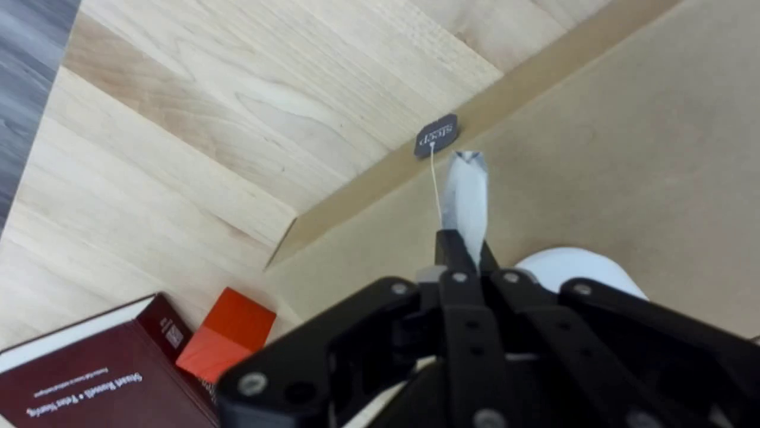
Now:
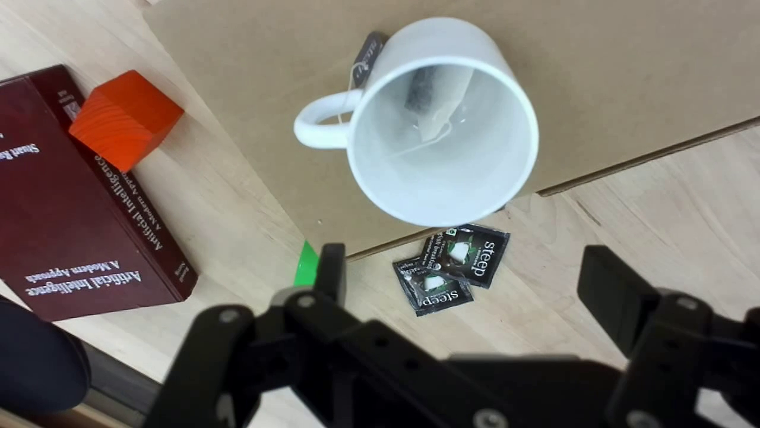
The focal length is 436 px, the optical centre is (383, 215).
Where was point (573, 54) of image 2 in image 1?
[693, 253]
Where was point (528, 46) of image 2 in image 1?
[645, 253]
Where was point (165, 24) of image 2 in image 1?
[284, 282]
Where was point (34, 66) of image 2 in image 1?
[133, 297]
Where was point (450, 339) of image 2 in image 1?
out of view
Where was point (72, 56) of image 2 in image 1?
[169, 284]
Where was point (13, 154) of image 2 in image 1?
[117, 385]
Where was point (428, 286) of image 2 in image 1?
out of view
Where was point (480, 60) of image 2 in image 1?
hidden
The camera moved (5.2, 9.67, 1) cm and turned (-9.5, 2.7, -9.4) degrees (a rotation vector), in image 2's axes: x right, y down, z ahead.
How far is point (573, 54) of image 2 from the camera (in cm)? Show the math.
In image 1: (693, 253)
Lens distortion: small
Corrected for the turn = (693, 253) rotated by (9.5, -2.7, 9.4) degrees = (656, 227)
Shift in y = 227 - 54 = 173 px
Pixels from centre = 227 - 215 = 12 px
Depth = (focal length × move down - pixels from centre × move ahead) / shift = (436 × 9.67 - 12 × 1) / 173 = (4216.12 - 12) / 173 = 4204.12 / 173 = 24.3 cm
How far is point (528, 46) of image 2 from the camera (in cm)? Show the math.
In image 1: (645, 253)
Lens distortion: small
Corrected for the turn = (645, 253) rotated by (9.5, -2.7, 9.4) degrees = (612, 220)
Shift in y = 220 - 46 = 174 px
Pixels from centre = 220 - 215 = 5 px
Depth = (focal length × move down - pixels from centre × move ahead) / shift = (436 × 9.67 - 5 × 1) / 174 = (4216.12 - 5) / 174 = 4211.12 / 174 = 24.2 cm
